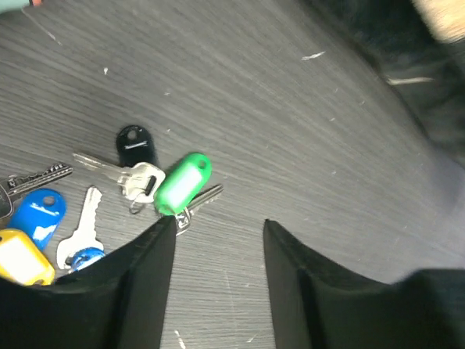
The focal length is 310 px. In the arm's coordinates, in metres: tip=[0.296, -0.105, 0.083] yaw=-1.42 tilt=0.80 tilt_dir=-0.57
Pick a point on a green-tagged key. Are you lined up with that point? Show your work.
Green-tagged key: pixel (185, 181)
Going straight down, the gripper lands at: (165, 190)
Gap right in the image ≈ 0.013 m
Gap up in the image ≈ 0.004 m
Image right, in the arm's axes = (cos(yaw), sin(yaw)) = (cos(-1.42), sin(-1.42)) = (0.150, -0.989)
Image up, in the arm's axes = (-sin(yaw), cos(yaw)) = (0.989, 0.150)
Move = gap right × image right + gap up × image up = 0.013 × (0.150, -0.989) + 0.004 × (0.989, 0.150) = (0.006, -0.012) m
New position = tip + move = (0.296, -0.105) + (0.006, -0.012) = (0.302, -0.117) m
Length of the move = √(0.006² + (-0.012)²) = 0.013 m
Lined up (within 0.02 m)? 0.013 < 0.02, so yes
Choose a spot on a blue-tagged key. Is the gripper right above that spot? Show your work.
Blue-tagged key: pixel (41, 211)
Going straight down, the gripper lands at: (165, 190)
Gap right in the image ≈ -0.071 m
Gap up in the image ≈ -0.001 m
Image right, in the arm's axes = (cos(yaw), sin(yaw)) = (cos(-1.42), sin(-1.42)) = (0.150, -0.989)
Image up, in the arm's axes = (-sin(yaw), cos(yaw)) = (0.989, 0.150)
Move = gap right × image right + gap up × image up = -0.071 × (0.150, -0.989) + (-0.001) × (0.989, 0.150) = (-0.012, 0.070) m
New position = tip + move = (0.296, -0.105) + (-0.012, 0.070) = (0.284, -0.035) m
Length of the move = √((-0.012)² + 0.070²) = 0.071 m
Lined up (within 0.02 m)? 0.071 ≥ 0.02, so no
